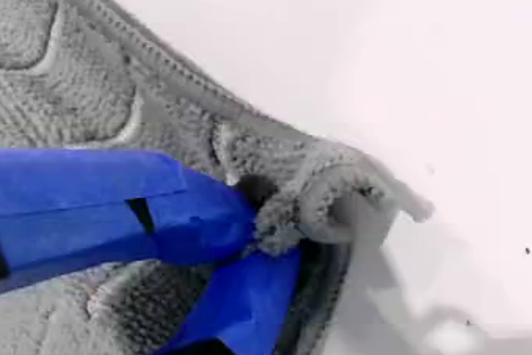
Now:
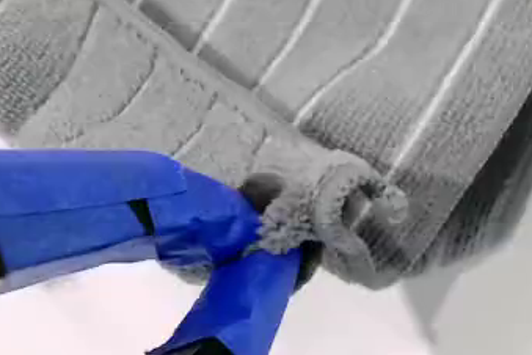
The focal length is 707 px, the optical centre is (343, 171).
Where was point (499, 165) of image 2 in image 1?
out of view
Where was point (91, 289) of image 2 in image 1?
out of view
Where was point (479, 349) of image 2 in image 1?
out of view
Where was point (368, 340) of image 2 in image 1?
out of view
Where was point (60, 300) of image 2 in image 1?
out of view
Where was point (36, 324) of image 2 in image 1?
out of view
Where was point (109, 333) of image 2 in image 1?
out of view
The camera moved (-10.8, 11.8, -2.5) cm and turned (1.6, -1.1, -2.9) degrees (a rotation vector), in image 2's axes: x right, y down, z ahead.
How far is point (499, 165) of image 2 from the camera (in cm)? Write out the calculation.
Match in image 1: out of view, so can't triangulate
Depth by eye ~ 18.6 cm
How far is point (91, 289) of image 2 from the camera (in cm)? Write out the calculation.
Match in image 1: out of view, so can't triangulate
Depth by eye ~ 28.3 cm
